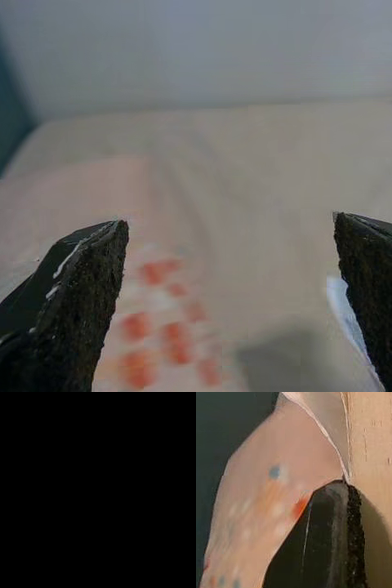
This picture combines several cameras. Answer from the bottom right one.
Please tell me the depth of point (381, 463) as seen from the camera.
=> 0.104 m
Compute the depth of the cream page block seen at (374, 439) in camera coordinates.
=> 0.108 m
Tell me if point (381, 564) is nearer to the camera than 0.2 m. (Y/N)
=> Y
